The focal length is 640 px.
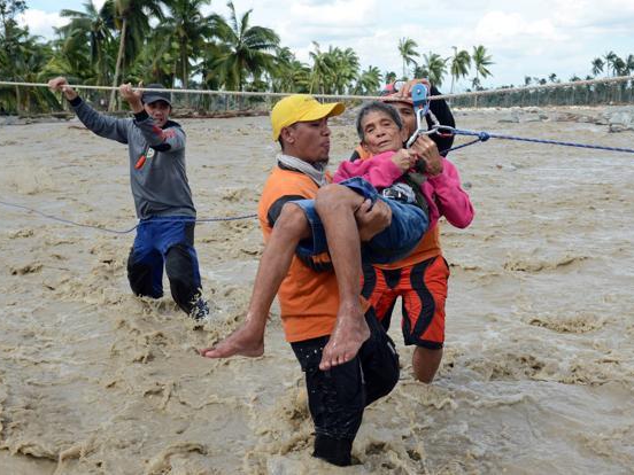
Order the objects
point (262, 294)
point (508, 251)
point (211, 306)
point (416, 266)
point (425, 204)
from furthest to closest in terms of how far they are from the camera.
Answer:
point (508, 251)
point (211, 306)
point (416, 266)
point (425, 204)
point (262, 294)

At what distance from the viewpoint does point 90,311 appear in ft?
18.1

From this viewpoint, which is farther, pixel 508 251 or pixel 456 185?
pixel 508 251

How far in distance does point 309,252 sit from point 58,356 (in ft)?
9.58

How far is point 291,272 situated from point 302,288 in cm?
8

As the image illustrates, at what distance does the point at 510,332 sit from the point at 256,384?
204 cm

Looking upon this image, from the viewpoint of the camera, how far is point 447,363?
4.26 m

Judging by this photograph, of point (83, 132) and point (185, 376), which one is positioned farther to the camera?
point (83, 132)

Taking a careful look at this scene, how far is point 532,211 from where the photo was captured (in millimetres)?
9520

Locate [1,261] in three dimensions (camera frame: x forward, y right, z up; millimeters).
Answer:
(7035, -3418, -255)

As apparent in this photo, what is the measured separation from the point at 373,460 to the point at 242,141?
17.8m

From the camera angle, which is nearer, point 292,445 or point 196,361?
point 292,445

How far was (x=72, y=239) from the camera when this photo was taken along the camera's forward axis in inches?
316

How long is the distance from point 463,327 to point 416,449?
6.52 feet

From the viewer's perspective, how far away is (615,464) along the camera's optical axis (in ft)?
10.1

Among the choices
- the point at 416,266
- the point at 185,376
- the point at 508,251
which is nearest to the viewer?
the point at 416,266

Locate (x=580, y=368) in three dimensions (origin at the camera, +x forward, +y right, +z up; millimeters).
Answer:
(4180, 1720, -858)

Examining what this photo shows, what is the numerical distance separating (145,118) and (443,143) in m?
1.96

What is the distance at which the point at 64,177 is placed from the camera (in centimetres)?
1298

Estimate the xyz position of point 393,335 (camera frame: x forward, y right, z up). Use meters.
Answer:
(4.99, 0.59, -0.76)

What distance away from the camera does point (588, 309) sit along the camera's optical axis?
5.39 metres

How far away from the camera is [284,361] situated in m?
4.46

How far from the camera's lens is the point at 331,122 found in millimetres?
28791
